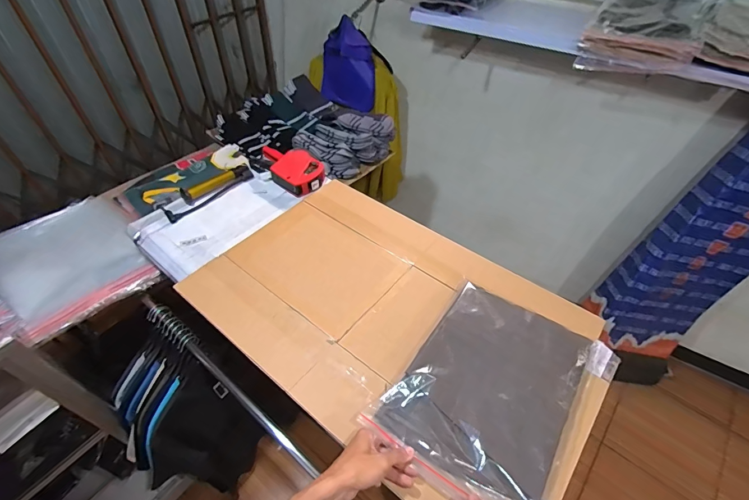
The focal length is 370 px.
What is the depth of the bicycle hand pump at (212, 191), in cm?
98.3
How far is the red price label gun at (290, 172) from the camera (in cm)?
104.8
